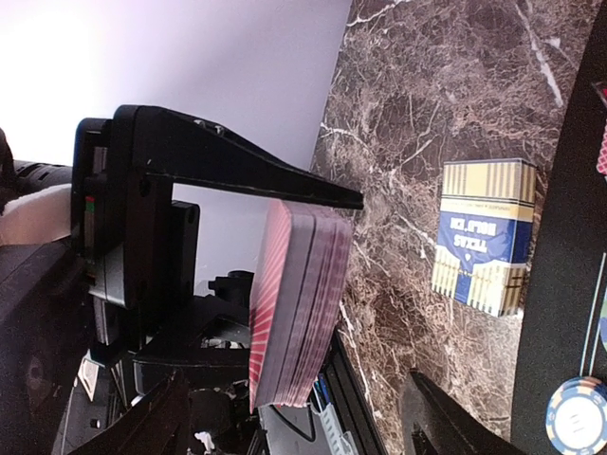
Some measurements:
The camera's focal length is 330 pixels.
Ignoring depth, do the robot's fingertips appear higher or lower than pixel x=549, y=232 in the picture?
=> lower
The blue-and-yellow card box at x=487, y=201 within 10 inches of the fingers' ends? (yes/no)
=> yes
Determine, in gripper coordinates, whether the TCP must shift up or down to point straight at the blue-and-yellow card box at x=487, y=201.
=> up
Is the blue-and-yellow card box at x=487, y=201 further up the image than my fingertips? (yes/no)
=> yes
